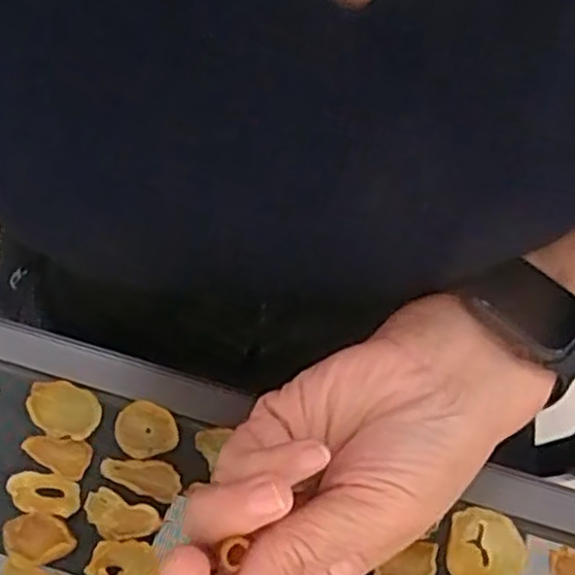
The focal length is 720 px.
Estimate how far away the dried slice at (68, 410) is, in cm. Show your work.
Endpoints: (26, 409), (102, 409)
Real span ≈ 3.4 cm
Apparent span = 102 - 26 = 76 px
Depth = focal length * real span / apparent span = 720 * 3.4 / 76 = 32.2 cm
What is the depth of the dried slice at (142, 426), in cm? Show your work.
Endpoints: (113, 431), (178, 431)
Real span ≈ 2.8 cm
Apparent span = 178 - 113 = 65 px
Depth = focal length * real span / apparent span = 720 * 2.8 / 65 = 31.0 cm
